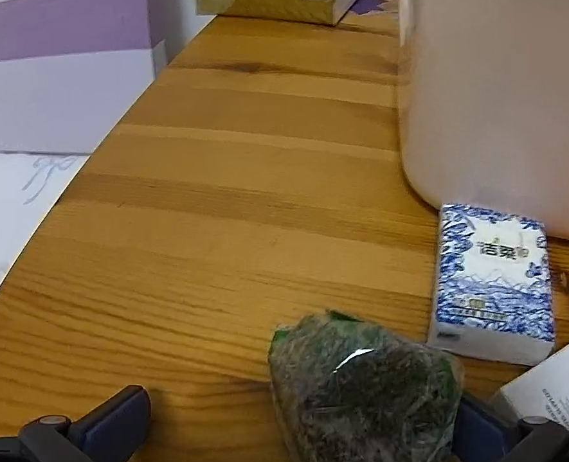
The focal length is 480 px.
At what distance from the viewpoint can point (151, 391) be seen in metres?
0.158

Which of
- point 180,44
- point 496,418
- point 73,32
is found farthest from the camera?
point 180,44

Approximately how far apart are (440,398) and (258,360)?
0.069 meters

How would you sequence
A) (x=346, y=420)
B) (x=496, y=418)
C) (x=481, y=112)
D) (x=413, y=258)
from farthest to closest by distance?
1. (x=413, y=258)
2. (x=481, y=112)
3. (x=346, y=420)
4. (x=496, y=418)

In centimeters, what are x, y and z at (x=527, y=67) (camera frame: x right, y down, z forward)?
(8.3, -5.8, 14.4)

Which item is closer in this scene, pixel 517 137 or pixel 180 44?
pixel 517 137

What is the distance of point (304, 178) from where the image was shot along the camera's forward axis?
0.238 m

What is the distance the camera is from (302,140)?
263 millimetres

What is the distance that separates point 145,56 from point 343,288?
1.631 feet

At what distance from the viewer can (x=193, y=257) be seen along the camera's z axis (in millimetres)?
203

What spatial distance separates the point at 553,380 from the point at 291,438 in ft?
0.300

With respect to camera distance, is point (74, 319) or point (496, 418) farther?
point (74, 319)

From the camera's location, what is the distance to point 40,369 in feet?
0.536

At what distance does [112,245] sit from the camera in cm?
20.9

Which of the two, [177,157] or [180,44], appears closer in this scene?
[177,157]

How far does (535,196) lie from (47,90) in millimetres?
655

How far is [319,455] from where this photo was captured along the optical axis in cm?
12.3

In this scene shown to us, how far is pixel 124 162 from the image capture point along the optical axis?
254mm

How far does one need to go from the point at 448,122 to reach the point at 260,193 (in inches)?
3.76

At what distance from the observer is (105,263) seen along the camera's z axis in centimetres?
20.1

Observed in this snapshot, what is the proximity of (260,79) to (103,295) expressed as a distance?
0.628 feet

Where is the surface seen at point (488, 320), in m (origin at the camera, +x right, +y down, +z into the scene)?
(0.070, 0.030, 0.152)

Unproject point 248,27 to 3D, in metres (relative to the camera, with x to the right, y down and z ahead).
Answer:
(-0.031, -0.177, 0.389)
